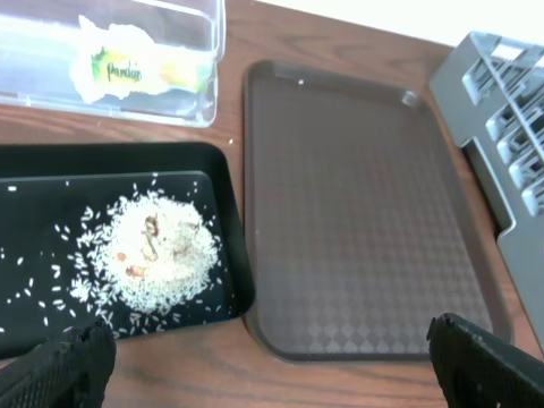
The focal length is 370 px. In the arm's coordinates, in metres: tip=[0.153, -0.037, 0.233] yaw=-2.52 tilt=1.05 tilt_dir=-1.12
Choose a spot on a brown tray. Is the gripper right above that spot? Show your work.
Brown tray: at (371, 262)
Where the gripper would land: (180, 404)
Gap right in the picture ≈ 0.193 m
Gap up in the picture ≈ 0.147 m
Picture right, in the arm's axes = (cos(yaw), sin(yaw)) = (cos(-2.52), sin(-2.52)) = (-0.813, -0.582)
Picture up, in the arm's axes = (-sin(yaw), cos(yaw)) = (0.582, -0.813)
Move = gap right × picture right + gap up × picture up = 0.193 × (-0.813, -0.582) + 0.147 × (0.582, -0.813) = (-0.071, -0.232) m
New position = tip + move = (0.153, -0.037) + (-0.071, -0.232) = (0.082, -0.269) m
Distance to move = √((-0.071)² + (-0.232)²) = 0.243 m
Lined up (within 0.02 m)? 0.243 ≥ 0.02, so no
